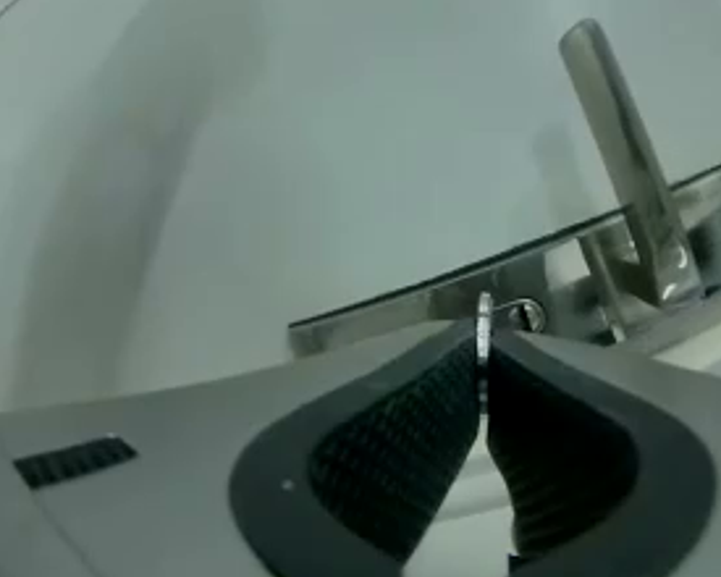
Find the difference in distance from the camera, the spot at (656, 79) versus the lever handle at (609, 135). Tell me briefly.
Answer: By about 35 millimeters.
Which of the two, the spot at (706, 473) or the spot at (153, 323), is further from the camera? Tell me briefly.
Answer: The spot at (153, 323) is farther.
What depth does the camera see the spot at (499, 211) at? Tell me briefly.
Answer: The depth is 212 millimeters.
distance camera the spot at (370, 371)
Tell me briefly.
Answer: It's about 93 millimeters away.
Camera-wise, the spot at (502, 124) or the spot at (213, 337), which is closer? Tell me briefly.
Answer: It looks like the spot at (502, 124) is nearer.
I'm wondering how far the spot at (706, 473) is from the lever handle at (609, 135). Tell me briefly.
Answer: Just about 134 millimeters.
